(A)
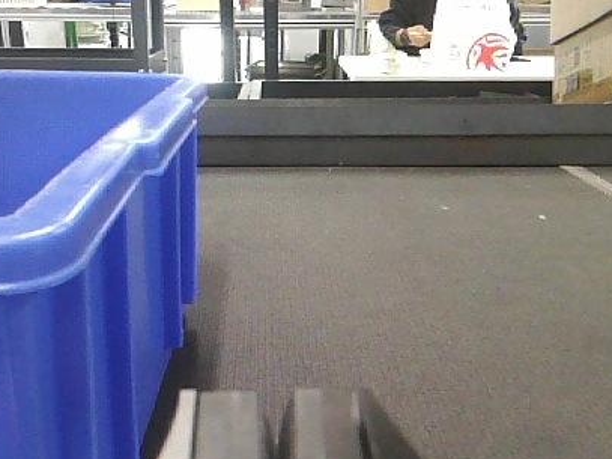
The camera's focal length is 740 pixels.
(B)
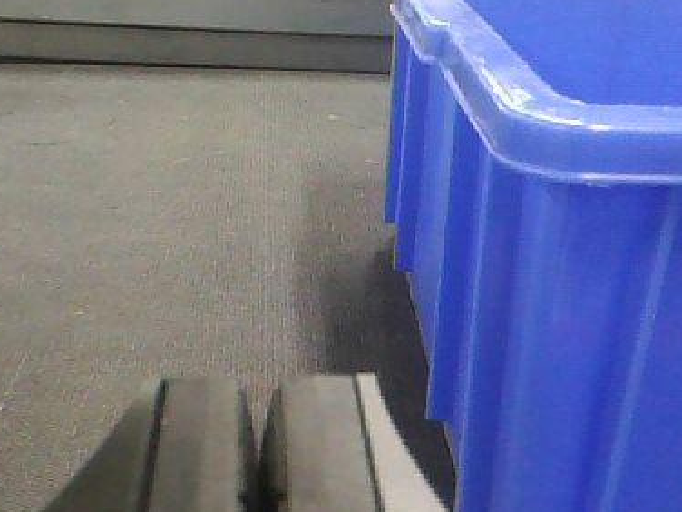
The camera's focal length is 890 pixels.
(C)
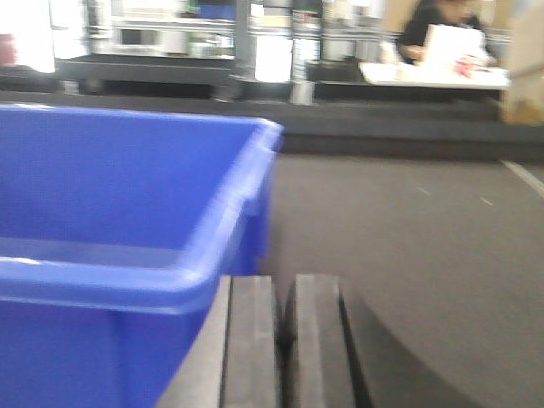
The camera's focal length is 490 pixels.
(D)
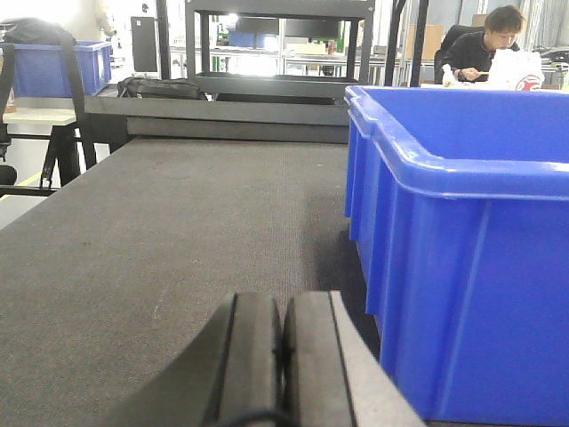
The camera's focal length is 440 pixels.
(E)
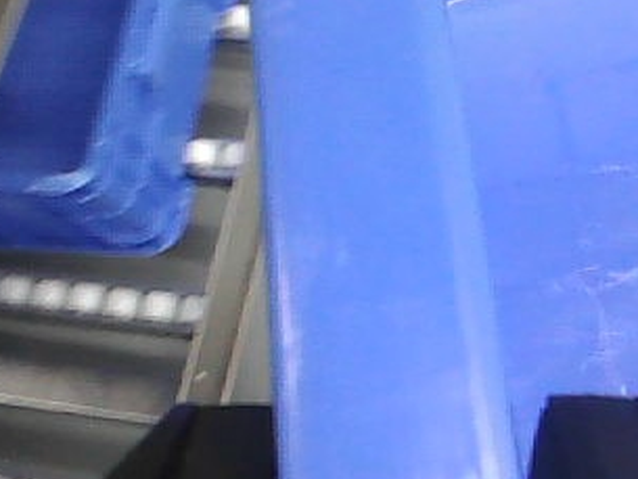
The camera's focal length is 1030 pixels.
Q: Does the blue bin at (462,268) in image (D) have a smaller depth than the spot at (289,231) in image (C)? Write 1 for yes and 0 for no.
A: 1
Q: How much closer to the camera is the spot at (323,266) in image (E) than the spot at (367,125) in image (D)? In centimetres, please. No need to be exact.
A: 22
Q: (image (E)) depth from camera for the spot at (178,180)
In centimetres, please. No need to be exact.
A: 95
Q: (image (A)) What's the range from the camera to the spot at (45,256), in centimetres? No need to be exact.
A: 18
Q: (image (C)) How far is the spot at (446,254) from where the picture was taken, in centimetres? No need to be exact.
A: 62
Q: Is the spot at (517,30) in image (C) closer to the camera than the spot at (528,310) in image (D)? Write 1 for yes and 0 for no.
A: 0
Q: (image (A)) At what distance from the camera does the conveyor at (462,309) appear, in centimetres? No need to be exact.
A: 55
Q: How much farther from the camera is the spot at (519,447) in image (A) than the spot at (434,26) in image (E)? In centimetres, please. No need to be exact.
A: 28
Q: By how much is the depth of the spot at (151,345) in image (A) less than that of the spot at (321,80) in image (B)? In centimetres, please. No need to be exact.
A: 56
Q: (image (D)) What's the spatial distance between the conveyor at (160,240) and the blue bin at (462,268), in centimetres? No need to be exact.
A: 37
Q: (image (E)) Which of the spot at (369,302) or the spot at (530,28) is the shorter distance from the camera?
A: spot at (369,302)
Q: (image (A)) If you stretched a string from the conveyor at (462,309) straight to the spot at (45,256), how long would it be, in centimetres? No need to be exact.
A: 41
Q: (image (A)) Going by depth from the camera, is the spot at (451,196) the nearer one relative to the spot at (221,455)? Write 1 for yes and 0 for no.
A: 0
